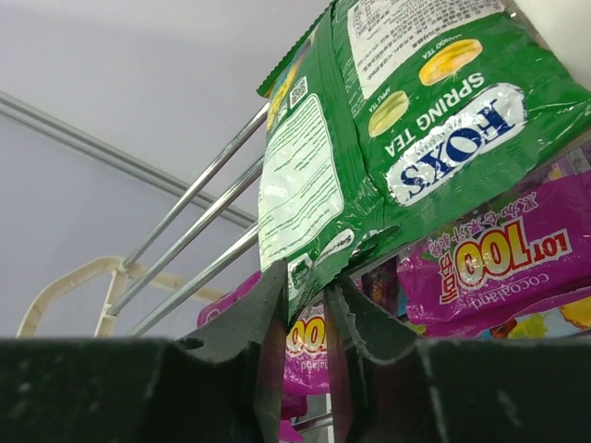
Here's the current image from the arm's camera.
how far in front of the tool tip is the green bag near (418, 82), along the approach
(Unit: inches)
Around 1.3 in
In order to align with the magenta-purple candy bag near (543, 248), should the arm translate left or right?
Right
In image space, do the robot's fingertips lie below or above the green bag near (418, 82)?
Below
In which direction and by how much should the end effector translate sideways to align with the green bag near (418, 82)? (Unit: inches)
Right: 1.4 in
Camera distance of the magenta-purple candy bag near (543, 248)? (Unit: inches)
Around 8.1 in
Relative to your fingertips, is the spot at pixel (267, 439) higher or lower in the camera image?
Lower
